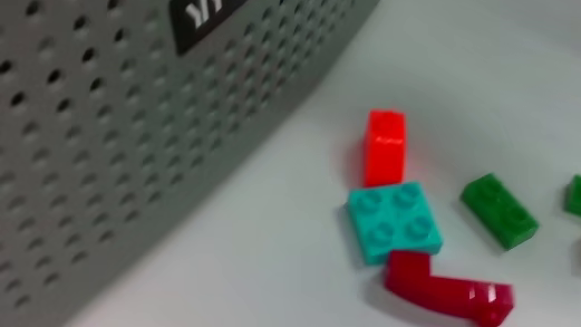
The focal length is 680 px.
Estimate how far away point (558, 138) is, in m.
0.321
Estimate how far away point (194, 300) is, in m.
0.250
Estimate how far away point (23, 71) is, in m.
0.152
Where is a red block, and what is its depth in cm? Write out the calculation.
Position in the image: (385, 141)
Edges: (365, 148), (405, 148)
Size in the image = 405 - 365 = 40 px
Actual size ≈ 1.7 cm
Depth = focal length · actual size / size in the image = 680 · 1.7 / 40 = 28.9 cm
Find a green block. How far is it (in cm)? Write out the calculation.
Position in the image: (502, 213)
Edges: (473, 182), (525, 240)
Size in the image = √((525 - 473)² + (240 - 182)²) = 78 px
Actual size ≈ 3.2 cm
Depth = focal length · actual size / size in the image = 680 · 3.2 / 78 = 27.9 cm
